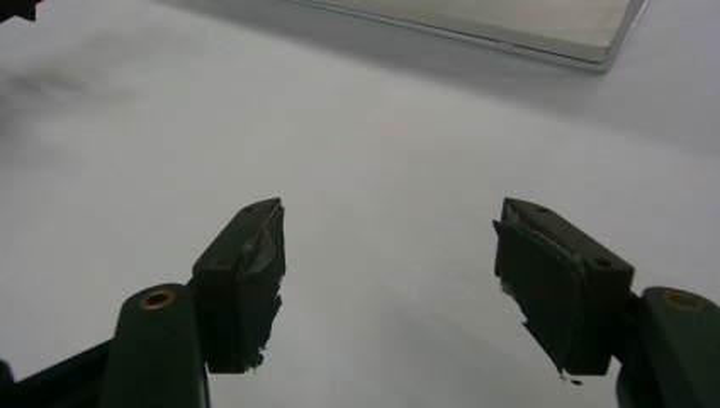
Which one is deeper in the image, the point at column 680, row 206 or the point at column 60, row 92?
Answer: The point at column 60, row 92.
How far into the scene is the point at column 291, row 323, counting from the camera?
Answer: 16.4 centimetres.
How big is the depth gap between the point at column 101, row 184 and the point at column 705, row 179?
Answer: 7.1 centimetres.
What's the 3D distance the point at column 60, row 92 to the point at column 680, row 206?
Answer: 43.1 centimetres.
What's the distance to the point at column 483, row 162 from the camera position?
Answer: 19.2 centimetres.
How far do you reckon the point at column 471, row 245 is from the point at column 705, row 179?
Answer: 10.9 centimetres.
